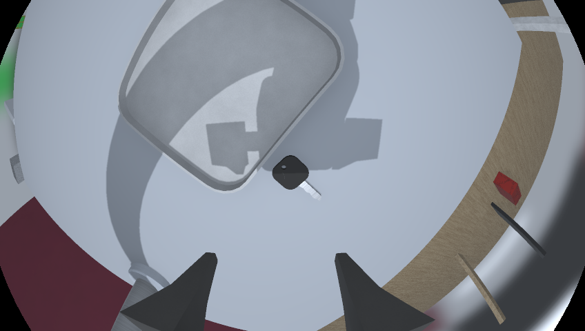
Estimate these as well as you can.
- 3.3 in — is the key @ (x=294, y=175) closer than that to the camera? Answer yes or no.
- No.
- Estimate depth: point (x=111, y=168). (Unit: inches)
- 6.3 in.
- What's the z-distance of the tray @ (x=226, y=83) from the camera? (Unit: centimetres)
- 13.5 cm.
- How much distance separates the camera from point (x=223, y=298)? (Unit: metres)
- 0.262 m.
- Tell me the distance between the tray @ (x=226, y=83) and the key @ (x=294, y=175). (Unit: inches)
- 3.8 in.
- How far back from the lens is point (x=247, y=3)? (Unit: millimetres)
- 109 mm.
